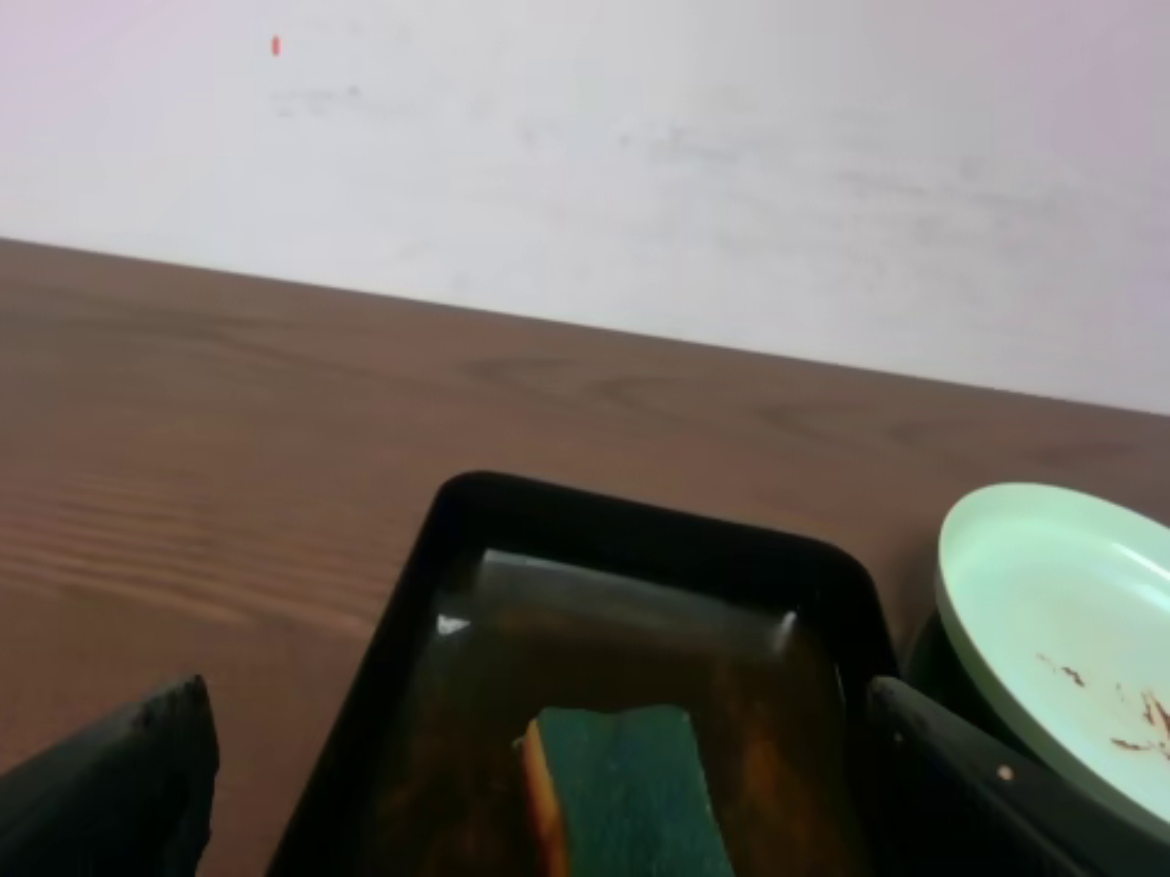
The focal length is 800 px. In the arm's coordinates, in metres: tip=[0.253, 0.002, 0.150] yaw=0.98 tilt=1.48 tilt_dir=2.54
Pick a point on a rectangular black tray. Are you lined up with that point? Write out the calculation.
Rectangular black tray: pixel (588, 600)
Where the gripper would land if lowered vertically: below the image
Gap right in the image ≈ 0.049 m
Gap up in the image ≈ 0.201 m
Image right, in the arm's axes = (cos(yaw), sin(yaw)) = (cos(0.98), sin(0.98)) = (0.557, 0.830)
Image up, in the arm's axes = (-sin(yaw), cos(yaw)) = (-0.830, 0.557)
Move = gap right * image right + gap up * image up = 0.049 * (0.557, 0.830) + 0.201 * (-0.830, 0.557) = (-0.140, 0.153) m
Goal = tip + move = (0.253, 0.002) + (-0.140, 0.153) = (0.113, 0.155) m
Length of the move = sqrt((-0.140)^2 + 0.153^2) = 0.207 m
Lined up (within 0.02 m)? 0.207 >= 0.02, so no
